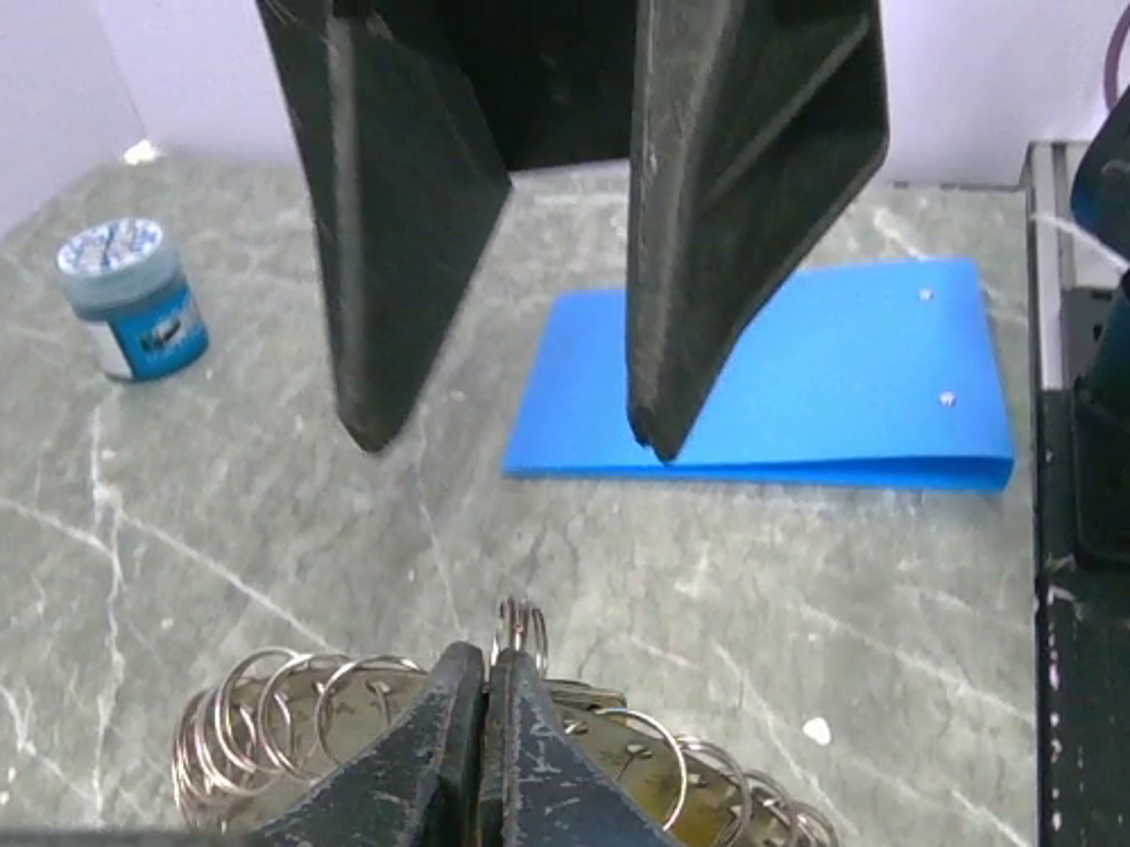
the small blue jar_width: 5.8 centimetres.
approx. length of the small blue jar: 8.8 centimetres.
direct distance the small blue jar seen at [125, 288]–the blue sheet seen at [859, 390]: 38.3 centimetres.
